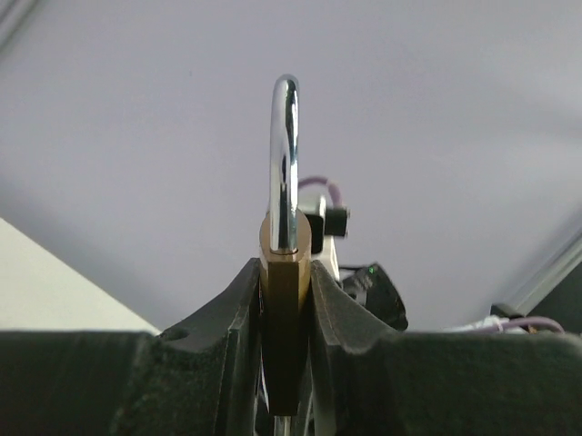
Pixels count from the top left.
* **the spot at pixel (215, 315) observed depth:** 87 mm
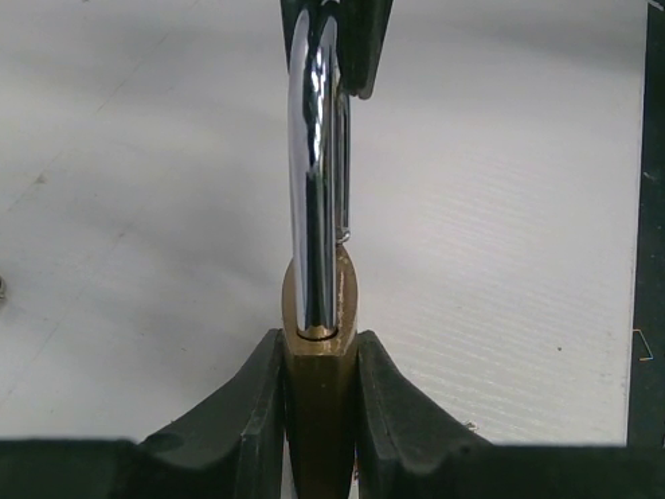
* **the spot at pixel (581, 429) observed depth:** 164 mm
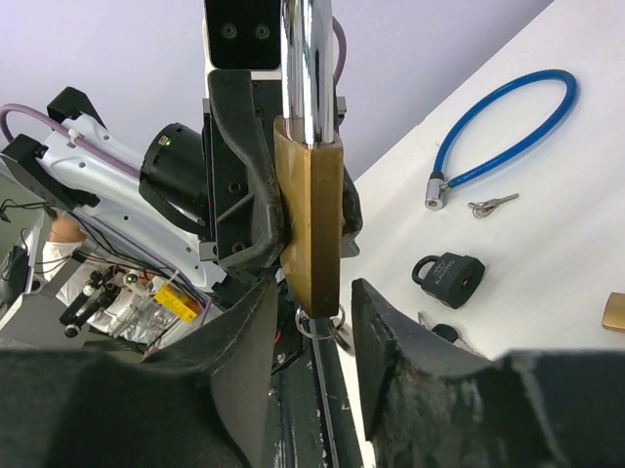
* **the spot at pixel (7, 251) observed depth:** 835 mm
